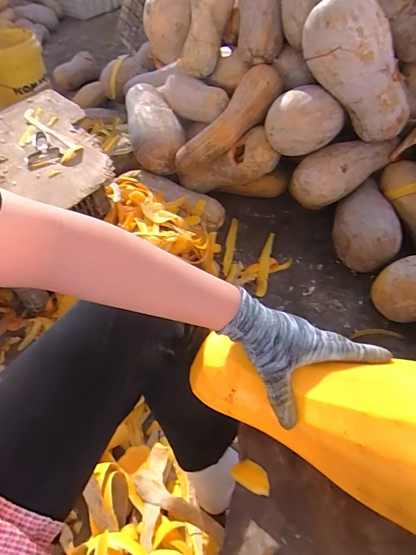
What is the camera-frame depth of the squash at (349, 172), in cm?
94.3
